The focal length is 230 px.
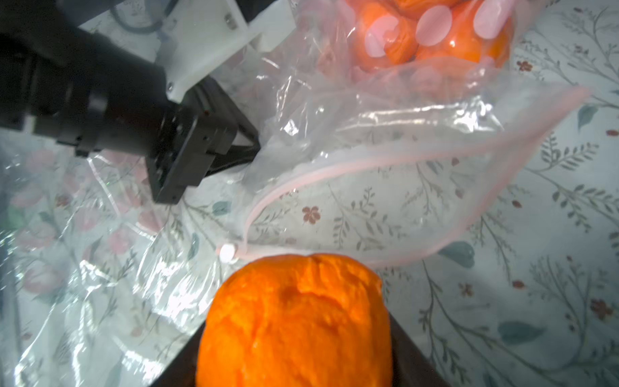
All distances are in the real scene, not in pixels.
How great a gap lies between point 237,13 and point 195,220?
167mm

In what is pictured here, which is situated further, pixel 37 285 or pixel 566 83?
pixel 566 83

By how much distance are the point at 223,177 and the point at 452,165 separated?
0.220 metres

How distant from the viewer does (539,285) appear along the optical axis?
17.7 cm

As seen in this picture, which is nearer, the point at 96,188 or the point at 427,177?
the point at 427,177

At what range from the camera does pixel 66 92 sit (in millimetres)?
103

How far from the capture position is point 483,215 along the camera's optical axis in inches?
7.75

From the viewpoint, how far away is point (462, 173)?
0.688 feet

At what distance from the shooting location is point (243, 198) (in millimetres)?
218

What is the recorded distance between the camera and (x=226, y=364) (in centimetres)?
5.4

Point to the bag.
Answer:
(393,137)

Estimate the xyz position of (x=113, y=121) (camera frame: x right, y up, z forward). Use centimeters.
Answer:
(-10.6, 3.6, 11.8)

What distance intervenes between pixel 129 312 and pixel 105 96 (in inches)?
6.83

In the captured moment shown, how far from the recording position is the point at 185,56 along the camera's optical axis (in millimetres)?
127

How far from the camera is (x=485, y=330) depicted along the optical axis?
170 mm

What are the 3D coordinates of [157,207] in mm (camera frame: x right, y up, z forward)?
(-154, -13, 225)

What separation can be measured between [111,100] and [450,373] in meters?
0.263

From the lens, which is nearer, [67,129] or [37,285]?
[67,129]
